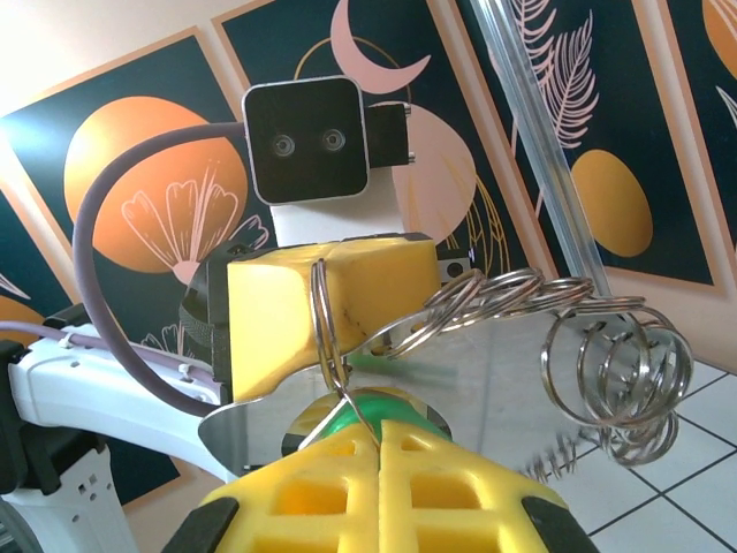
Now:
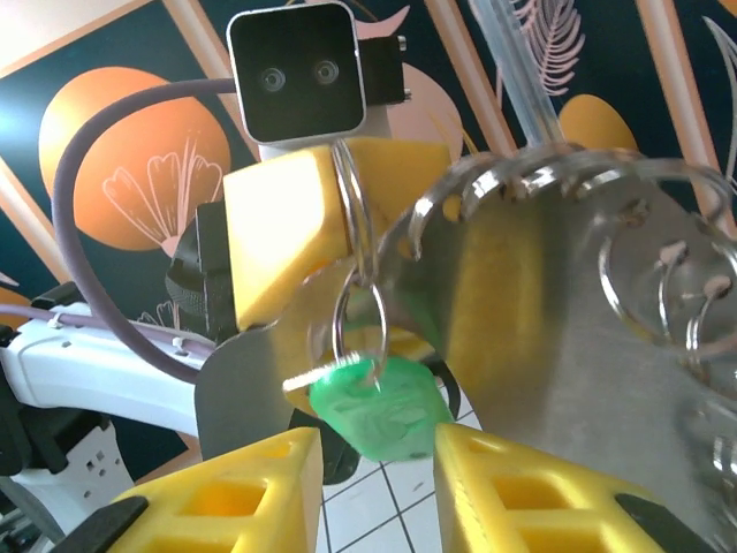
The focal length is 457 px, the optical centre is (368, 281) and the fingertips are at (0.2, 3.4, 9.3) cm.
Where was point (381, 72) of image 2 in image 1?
[386, 139]
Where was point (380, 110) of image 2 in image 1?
[385, 170]
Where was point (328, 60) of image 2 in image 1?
[336, 129]
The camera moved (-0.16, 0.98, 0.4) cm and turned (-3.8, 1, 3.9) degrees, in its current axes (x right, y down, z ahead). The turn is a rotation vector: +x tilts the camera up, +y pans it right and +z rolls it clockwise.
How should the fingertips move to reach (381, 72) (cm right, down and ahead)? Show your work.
Same point in image 1: (386, 139)
Lens distortion: small
Corrected for the turn = (386, 139) rotated by (3.8, -1, -3.9) degrees = (367, 104)
Disparity in y = 104 − 72 = 32 px
Pixels from centre = 104 − 281 = -177 px
Depth = (focal length × move down − pixels from centre × move ahead) ÷ disparity = (457 × 0.98 − (-177) × 0.4) ÷ 32 = (447.86 − (-70.8)) ÷ 32 = 518.66 ÷ 32 = 16.2 cm
Right of the camera = (x − centre x) × depth ÷ focal length = (381 − 368) × 16.2 ÷ 457 = 0.5 cm
Down from the camera = (y − centre y) × depth ÷ focal length = (72 − 281) × 16.2 ÷ 457 = -7.4 cm
Offset = (right, down, depth) − fingertips = (0.5, -7.4, 16.2) − (0.2, 3.4, 9.3) = (0.3, -10.8, 6.9) cm
If I closed now, would that point be between the fingertips? no
